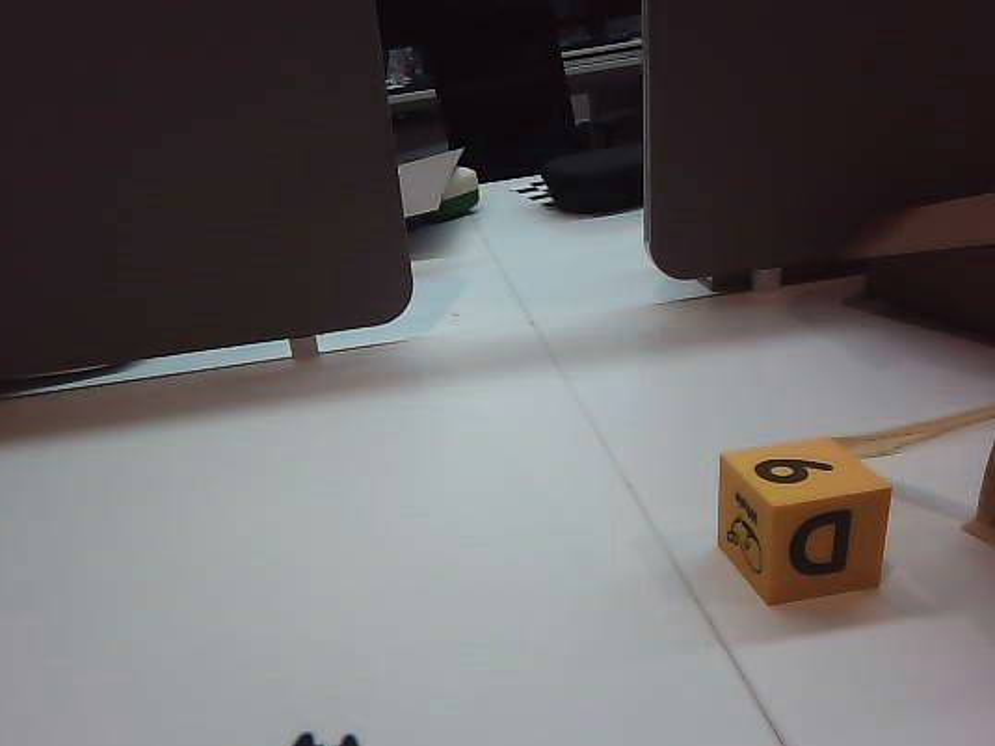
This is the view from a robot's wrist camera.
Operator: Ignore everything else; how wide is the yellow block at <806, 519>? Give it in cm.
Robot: Approximately 7.6 centimetres.
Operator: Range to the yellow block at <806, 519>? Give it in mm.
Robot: Approximately 355 millimetres.
